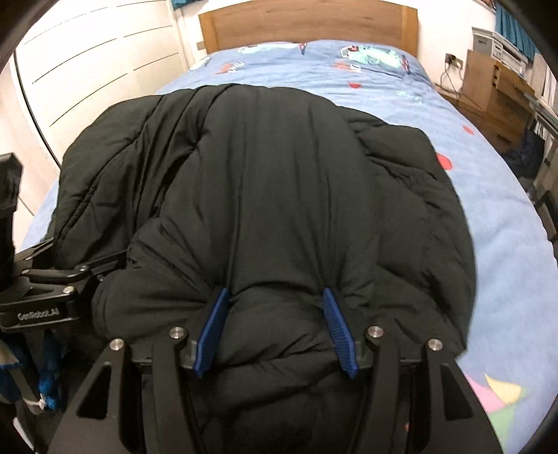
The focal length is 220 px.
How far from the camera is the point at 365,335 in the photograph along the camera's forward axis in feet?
0.221

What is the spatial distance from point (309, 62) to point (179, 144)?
3.041ft

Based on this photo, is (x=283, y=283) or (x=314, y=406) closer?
(x=314, y=406)

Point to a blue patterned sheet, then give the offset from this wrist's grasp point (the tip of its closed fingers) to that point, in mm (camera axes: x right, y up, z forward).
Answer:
(383, 87), offset (332, 494, 352)

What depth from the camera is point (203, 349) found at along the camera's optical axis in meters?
0.064

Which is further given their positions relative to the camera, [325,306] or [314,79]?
[314,79]

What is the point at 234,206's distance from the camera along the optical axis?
105 millimetres

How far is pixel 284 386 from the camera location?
6.8cm

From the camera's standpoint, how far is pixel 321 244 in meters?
0.102

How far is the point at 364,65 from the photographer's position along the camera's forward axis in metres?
0.686

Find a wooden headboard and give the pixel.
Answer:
[307, 24]

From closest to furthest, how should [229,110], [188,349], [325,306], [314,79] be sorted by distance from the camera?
[188,349] → [325,306] → [229,110] → [314,79]

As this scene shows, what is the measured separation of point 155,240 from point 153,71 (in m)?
1.750

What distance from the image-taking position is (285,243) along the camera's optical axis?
10.0 cm

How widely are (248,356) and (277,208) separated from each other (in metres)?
0.068

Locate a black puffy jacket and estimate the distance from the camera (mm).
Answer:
(279,174), 106 mm

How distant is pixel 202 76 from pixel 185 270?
107.1cm

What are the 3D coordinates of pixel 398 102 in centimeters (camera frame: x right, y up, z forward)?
(30.6, 32.9, 39.0)

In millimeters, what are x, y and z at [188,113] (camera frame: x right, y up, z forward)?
(-60, 85, 124)

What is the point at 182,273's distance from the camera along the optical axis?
9.8cm
